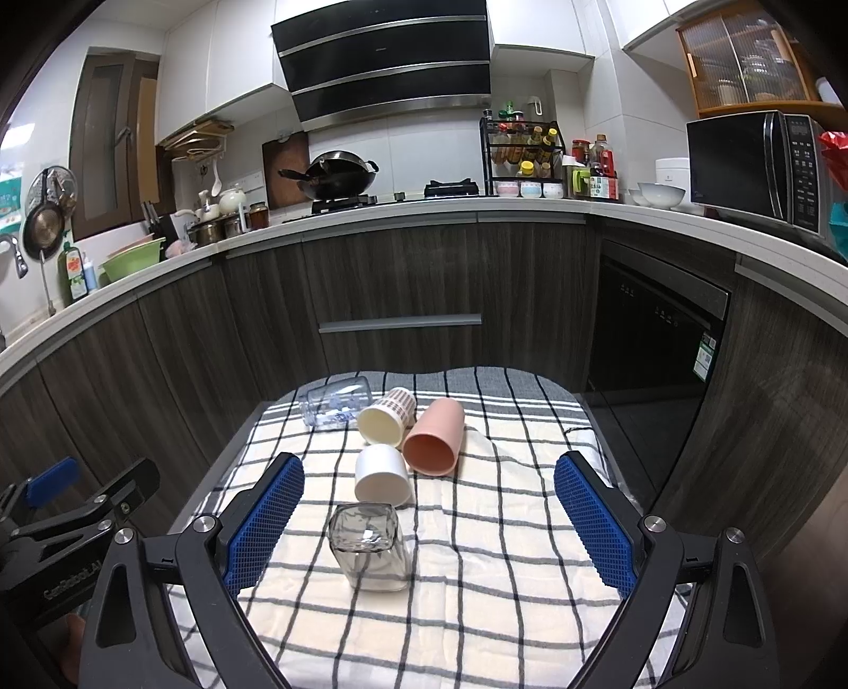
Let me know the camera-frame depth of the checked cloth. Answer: 10.3 in
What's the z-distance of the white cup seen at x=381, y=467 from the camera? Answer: 14.5 in
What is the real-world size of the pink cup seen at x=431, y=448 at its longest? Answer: 4.6 in
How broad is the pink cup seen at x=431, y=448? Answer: 2.7 in
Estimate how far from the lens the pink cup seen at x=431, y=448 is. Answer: 17.5 in
